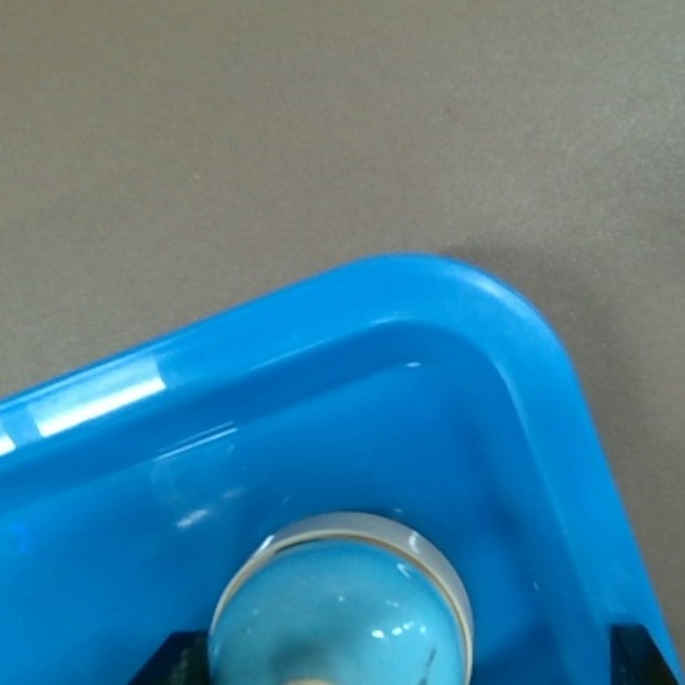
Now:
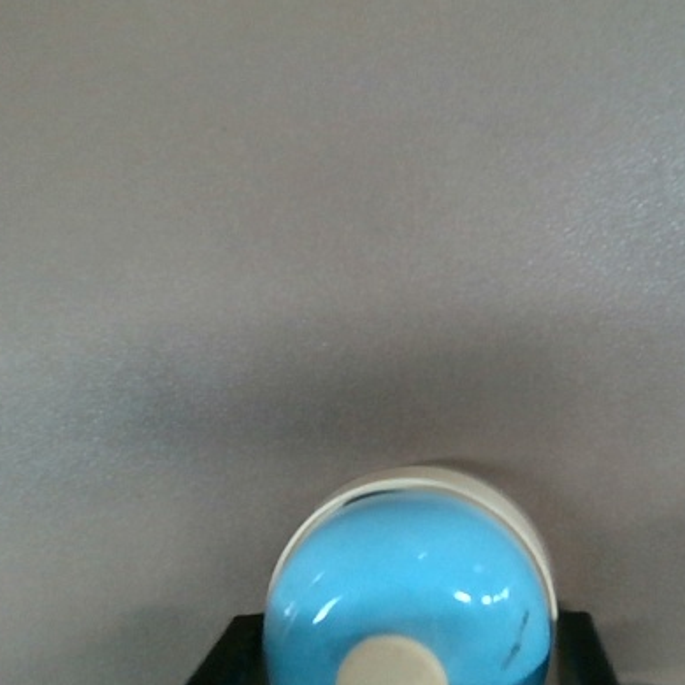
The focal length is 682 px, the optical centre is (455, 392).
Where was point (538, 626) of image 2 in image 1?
moved
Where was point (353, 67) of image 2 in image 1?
out of view
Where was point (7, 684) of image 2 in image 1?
[275, 56]
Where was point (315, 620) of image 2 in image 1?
moved
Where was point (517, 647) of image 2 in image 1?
moved
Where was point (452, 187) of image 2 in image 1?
out of view
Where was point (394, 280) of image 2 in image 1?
out of view
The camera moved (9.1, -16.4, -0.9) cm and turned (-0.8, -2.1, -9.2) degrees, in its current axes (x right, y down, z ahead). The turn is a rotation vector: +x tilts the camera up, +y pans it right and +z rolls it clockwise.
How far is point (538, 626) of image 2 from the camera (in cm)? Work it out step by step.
Match in image 1: it moved, so can't triangulate
Estimated depth ≈ 12.5 cm
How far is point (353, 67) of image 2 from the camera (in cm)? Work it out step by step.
Match in image 1: out of view, so can't triangulate
Estimated depth ≈ 14.8 cm
